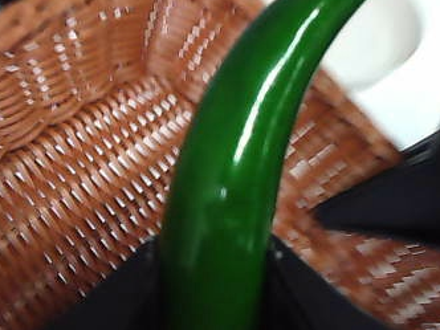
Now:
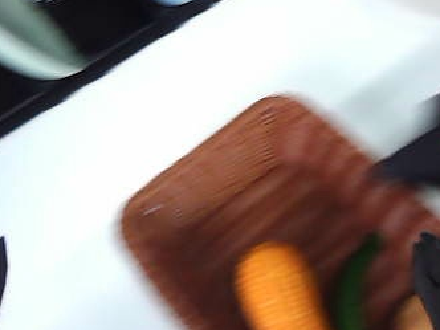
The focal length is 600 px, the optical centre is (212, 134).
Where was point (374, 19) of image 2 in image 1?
hidden
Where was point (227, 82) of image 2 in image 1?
hidden
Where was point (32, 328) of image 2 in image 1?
out of view
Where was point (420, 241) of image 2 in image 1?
on the gripper
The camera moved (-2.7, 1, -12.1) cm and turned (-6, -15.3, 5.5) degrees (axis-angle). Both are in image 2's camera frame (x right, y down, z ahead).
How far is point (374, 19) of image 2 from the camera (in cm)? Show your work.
In image 1: hidden, so can't triangulate
Depth ≈ 62.4 cm
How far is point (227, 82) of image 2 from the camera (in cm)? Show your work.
In image 1: hidden, so can't triangulate
Depth ≈ 61.3 cm
